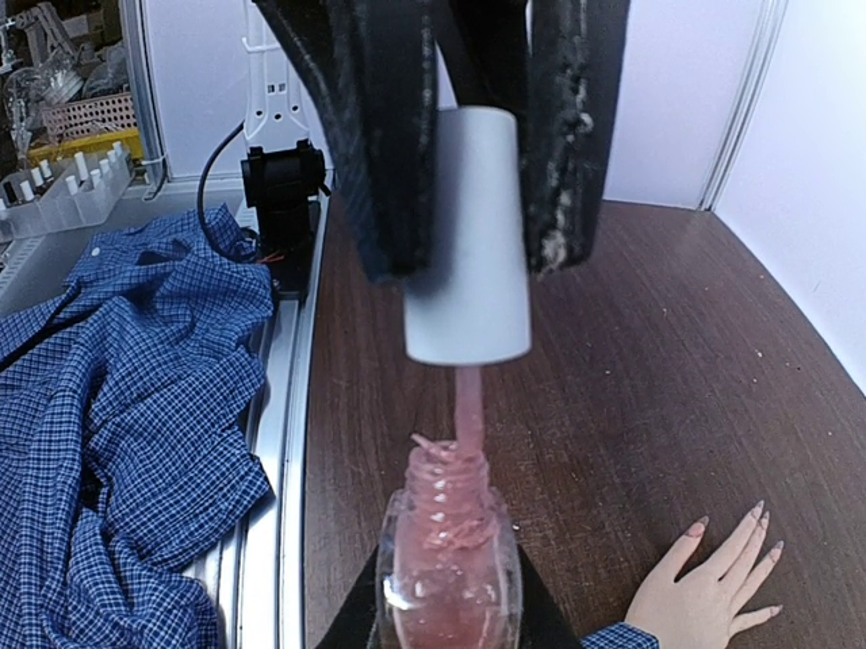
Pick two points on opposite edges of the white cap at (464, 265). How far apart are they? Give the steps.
Real size ~ 2.9 cm
Edge pixels: (457, 109), (469, 364)
Apparent size = sqrt((469 - 457)**2 + (364 - 109)**2) = 255 px
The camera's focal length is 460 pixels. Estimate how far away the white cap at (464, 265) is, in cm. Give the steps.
Depth = focal length * real size / apparent size = 460 * 2.9 / 255 = 5.2 cm
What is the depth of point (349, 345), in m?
0.43
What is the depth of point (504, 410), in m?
0.40
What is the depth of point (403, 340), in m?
0.45
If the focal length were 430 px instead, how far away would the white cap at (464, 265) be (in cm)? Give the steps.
Depth = focal length * real size / apparent size = 430 * 2.9 / 255 = 4.9 cm
